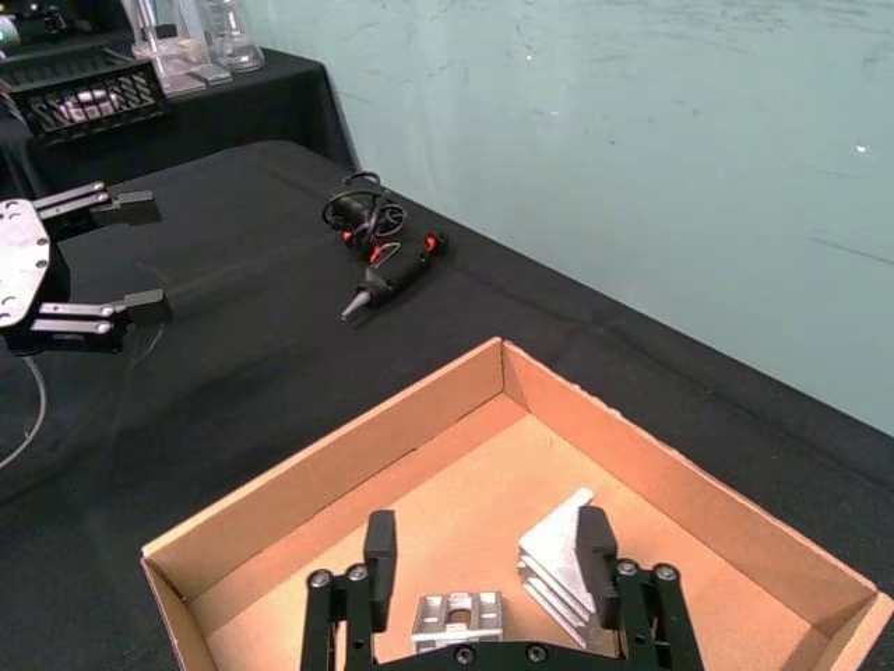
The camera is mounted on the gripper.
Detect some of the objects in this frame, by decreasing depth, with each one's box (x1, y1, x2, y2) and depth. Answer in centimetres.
black plastic basket: [0, 46, 168, 144], 86.0 cm
cardboard box: [142, 338, 893, 671], 29.7 cm
silver metal bracket: [411, 591, 504, 653], 21.8 cm

